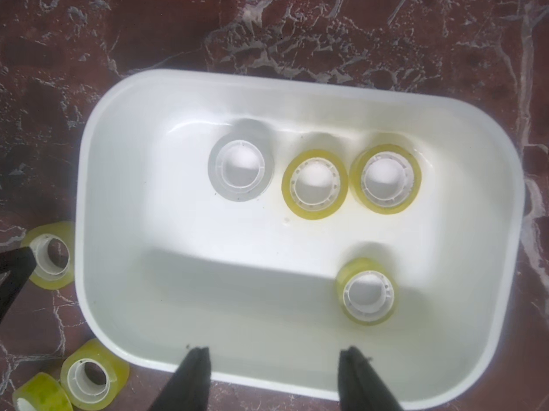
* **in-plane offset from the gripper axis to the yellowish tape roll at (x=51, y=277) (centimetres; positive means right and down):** [-17.6, 6.9]
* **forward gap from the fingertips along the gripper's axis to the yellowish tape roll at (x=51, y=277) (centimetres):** 11.6
